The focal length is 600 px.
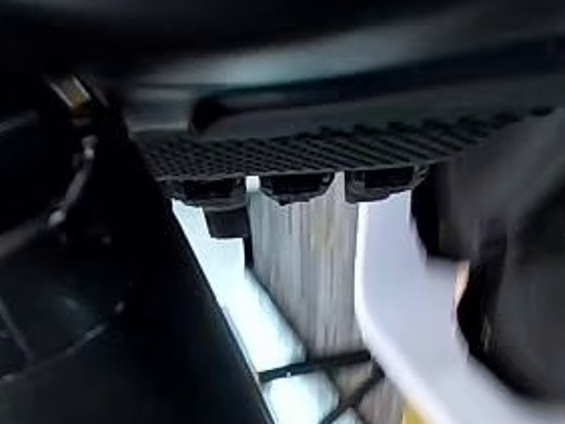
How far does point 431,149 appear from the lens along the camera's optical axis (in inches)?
3.37

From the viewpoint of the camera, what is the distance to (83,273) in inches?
2.17

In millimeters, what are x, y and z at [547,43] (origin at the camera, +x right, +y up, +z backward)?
(23, 14, -58)

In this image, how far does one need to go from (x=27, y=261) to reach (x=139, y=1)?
0.93 inches

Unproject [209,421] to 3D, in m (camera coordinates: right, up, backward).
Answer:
(-0.008, -0.023, -0.063)

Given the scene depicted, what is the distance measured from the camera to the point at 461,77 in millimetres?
59

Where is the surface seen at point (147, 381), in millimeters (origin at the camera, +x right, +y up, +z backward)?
(-14, -17, -59)

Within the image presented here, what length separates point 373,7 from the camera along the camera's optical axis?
2.10 inches

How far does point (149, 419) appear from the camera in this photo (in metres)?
0.059

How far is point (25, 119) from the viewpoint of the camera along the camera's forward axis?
0.054m

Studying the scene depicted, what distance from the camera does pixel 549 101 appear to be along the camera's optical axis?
6.6 centimetres

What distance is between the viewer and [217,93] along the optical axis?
0.059 metres

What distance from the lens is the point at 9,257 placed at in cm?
5.2

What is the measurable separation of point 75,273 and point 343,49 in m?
0.031
